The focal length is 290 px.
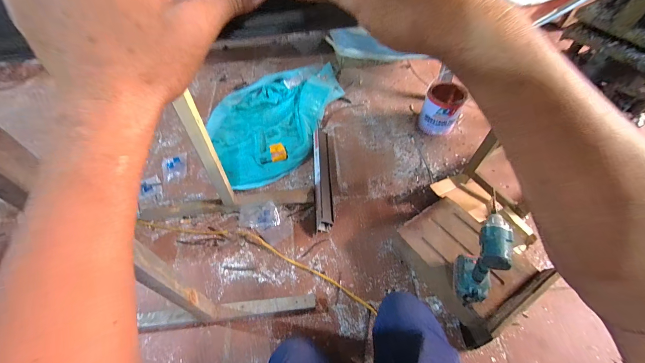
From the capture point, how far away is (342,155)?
4.102 feet

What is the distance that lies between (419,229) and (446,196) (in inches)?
6.96

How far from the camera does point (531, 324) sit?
84.6 centimetres

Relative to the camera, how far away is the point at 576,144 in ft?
0.535

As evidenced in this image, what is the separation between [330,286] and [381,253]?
21.5cm

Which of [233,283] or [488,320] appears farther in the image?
[233,283]

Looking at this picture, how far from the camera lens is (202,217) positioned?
1.076 m

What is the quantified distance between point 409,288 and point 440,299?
0.096 metres

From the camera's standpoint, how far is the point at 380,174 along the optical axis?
47.28 inches

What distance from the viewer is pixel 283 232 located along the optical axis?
1048 millimetres

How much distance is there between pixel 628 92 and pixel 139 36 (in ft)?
3.197

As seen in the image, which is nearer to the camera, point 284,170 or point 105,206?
point 105,206

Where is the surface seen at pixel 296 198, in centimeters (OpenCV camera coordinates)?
(-10.2, 6.9, 112.8)

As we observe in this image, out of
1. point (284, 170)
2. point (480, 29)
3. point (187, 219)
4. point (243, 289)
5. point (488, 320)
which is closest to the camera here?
point (480, 29)

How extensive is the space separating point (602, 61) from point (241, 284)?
1.152 m

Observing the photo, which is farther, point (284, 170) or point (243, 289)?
point (284, 170)

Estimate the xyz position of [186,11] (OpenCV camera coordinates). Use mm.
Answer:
(-78, -98, 164)

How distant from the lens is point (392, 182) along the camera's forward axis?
117.8cm

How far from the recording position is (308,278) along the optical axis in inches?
37.48

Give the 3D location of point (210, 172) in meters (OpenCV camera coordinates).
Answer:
(-0.350, -0.028, 0.894)

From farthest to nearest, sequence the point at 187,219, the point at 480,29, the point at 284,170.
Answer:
the point at 284,170 → the point at 187,219 → the point at 480,29

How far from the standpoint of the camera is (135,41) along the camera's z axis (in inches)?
6.16

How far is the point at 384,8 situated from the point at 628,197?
172mm
